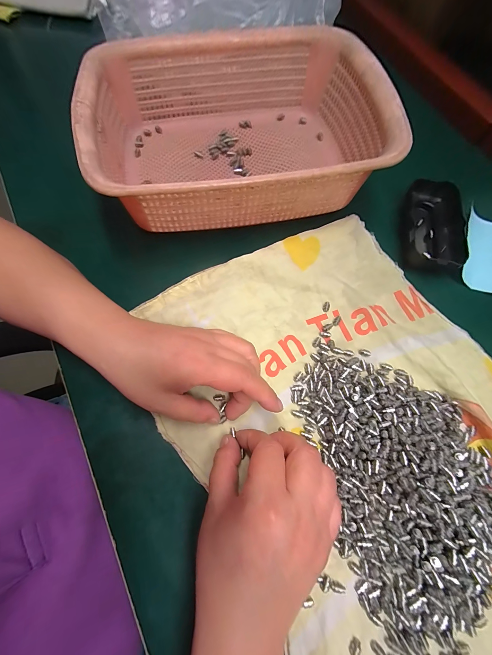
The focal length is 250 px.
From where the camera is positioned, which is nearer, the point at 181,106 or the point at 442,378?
the point at 442,378

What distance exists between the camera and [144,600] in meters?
0.16

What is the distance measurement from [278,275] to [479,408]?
21.0 centimetres

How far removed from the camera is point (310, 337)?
250 mm

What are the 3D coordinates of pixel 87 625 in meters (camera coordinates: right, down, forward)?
(-0.103, 0.195, 0.138)

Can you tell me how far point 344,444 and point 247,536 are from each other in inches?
4.31

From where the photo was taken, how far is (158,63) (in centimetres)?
30.9

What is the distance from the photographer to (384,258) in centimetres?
29.4

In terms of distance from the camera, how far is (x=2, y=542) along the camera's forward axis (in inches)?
5.19

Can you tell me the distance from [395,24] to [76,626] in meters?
0.84

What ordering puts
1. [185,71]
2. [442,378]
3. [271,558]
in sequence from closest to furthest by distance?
[271,558] < [442,378] < [185,71]

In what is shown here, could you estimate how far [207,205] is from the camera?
245mm

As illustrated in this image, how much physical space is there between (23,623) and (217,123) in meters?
0.50

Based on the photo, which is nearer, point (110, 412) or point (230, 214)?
point (110, 412)

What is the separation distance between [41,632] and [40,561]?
35mm

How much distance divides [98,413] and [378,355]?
26.5 centimetres

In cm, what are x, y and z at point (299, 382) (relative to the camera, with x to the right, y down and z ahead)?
(4.8, 5.3, 22.9)

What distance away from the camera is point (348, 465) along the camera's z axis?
0.645 ft

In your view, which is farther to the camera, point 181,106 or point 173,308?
point 181,106

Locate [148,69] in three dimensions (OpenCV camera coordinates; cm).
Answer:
(-11.1, -28.6, 31.0)

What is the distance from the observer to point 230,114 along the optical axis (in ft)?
1.17

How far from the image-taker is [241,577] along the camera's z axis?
123 millimetres

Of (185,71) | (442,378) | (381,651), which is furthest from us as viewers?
(185,71)
